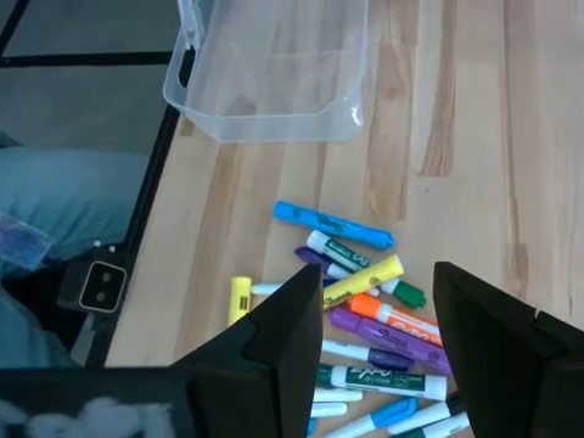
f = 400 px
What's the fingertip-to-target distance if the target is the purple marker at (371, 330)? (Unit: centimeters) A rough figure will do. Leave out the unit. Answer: 24
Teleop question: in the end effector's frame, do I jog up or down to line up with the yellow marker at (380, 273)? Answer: down
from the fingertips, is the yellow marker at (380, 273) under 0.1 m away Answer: nope
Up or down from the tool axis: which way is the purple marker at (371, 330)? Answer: down
